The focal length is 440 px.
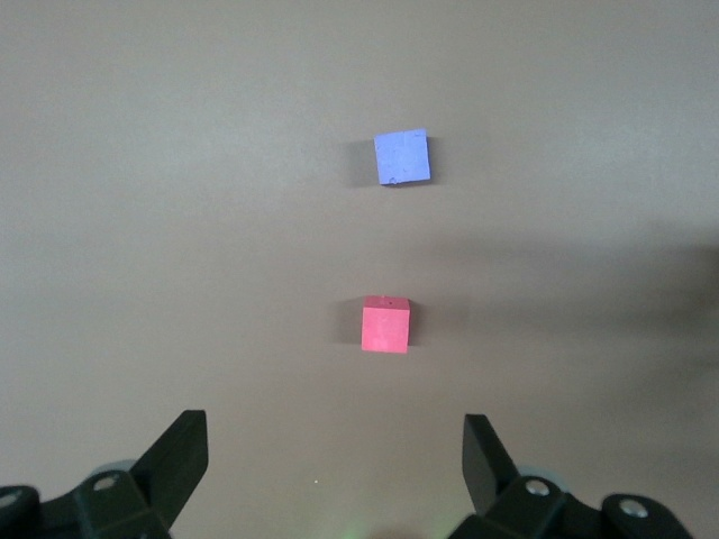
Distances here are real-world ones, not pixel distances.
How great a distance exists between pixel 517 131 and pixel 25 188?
68.1cm

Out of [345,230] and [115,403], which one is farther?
[115,403]

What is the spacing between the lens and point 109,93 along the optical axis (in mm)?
579

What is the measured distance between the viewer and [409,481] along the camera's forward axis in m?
0.67

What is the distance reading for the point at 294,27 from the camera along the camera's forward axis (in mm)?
555

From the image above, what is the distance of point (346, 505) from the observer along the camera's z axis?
67.7 centimetres

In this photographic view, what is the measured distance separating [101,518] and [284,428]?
59.8cm

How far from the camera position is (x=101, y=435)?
67.2cm

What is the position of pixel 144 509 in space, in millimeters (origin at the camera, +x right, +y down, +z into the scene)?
(-47, 50, 92)

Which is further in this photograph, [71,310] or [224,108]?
[71,310]

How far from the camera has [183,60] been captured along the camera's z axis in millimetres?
568

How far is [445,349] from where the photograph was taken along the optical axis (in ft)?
2.05

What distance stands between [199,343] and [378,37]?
487 mm

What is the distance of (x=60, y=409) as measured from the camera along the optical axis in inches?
26.23

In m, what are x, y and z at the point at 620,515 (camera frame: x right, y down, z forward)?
(0.056, 0.053, 0.094)

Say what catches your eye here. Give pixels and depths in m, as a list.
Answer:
- purple-blue cube (401,157): 0.523 m
- red-pink cube (385,326): 0.564 m

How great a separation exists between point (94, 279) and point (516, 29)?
0.67 m
